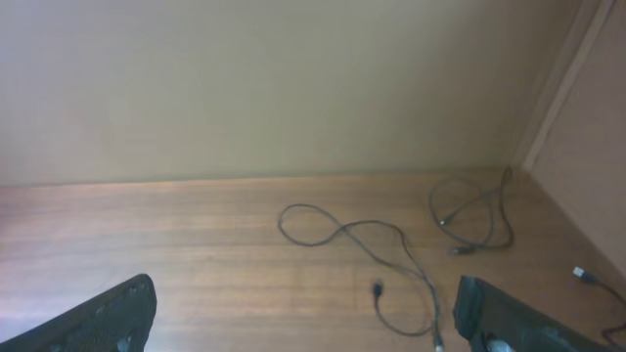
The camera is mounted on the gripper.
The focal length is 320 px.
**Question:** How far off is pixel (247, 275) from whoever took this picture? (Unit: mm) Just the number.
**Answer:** 605

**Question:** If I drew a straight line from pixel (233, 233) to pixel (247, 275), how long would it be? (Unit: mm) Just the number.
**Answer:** 118

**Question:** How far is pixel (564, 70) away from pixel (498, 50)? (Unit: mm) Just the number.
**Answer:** 160

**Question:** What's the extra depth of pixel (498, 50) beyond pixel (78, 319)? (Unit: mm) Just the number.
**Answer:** 589

